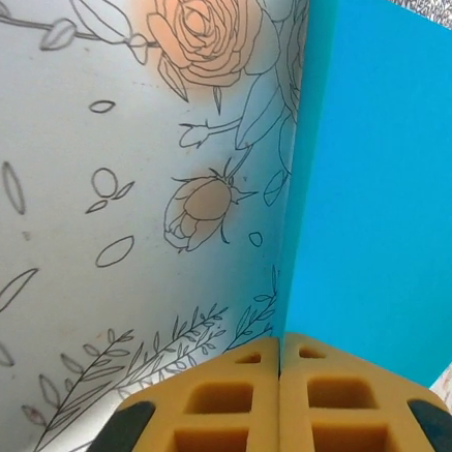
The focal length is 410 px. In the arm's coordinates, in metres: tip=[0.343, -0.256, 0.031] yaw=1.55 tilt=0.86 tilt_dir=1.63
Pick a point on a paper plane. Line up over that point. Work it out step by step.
Paper plane: pixel (431, 204)
Spot straight below the gripper: (219, 319)
Offset right in the image ≈ 0.041 m
Offset up in the image ≈ 0.028 m
Image right, in the arm's axes = (cos(yaw), sin(yaw)) = (cos(1.55), sin(1.55)) = (0.021, 1.000)
Image up, in the arm's axes = (-sin(yaw), cos(yaw)) = (-1.000, 0.021)
Move = offset right · image right + offset up · image up = 0.041 · (0.021, 1.000) + 0.028 · (-1.000, 0.021) = (-0.027, 0.042) m
Target = tip + move = (0.343, -0.256) + (-0.027, 0.042) = (0.316, -0.214) m
Distance to move = √((-0.027)² + 0.042²) = 0.050 m
Lined up before moving (within 0.02 m)? 0.050 ≥ 0.02, so no
